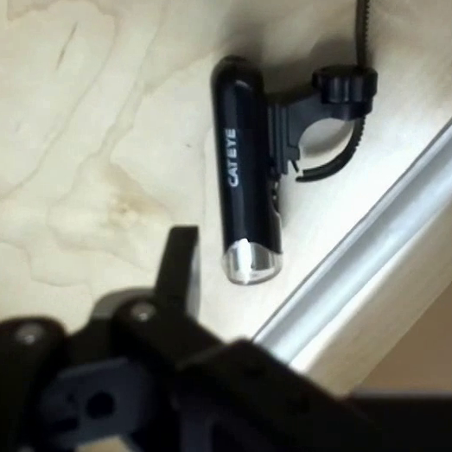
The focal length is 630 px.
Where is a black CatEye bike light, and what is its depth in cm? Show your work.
Position in the image: (261, 122)
Opposite edges: (213, 104), (372, 97)
Size in pixels = √((372 - 213)² + (104 - 97)²) = 159 px
Physical size ≈ 5.9 cm
Depth = focal length · physical size / size in pixels = 630 · 5.9 / 159 = 23.4 cm
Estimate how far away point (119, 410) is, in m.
0.12
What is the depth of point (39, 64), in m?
0.27
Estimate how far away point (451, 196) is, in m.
0.26
